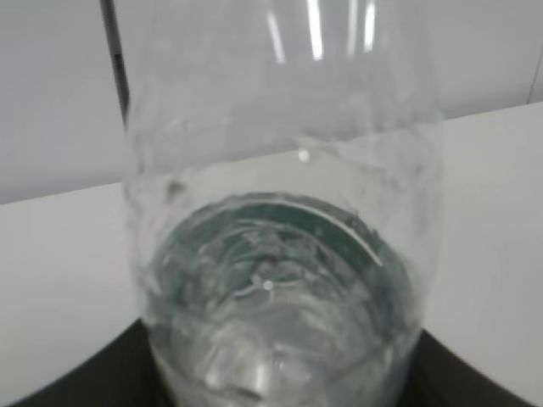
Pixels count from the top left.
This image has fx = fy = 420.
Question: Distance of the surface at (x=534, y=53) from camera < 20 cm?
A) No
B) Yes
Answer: A) No

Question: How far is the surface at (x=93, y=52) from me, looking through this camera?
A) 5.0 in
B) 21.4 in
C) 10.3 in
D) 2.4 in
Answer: C) 10.3 in

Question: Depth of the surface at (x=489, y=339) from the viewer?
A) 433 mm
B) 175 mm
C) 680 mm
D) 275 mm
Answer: B) 175 mm

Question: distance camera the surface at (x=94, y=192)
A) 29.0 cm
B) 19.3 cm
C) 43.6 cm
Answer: A) 29.0 cm

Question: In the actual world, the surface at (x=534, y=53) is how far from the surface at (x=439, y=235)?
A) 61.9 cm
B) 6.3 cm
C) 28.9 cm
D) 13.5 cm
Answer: C) 28.9 cm

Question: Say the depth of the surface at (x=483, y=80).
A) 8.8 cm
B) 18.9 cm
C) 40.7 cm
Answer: C) 40.7 cm

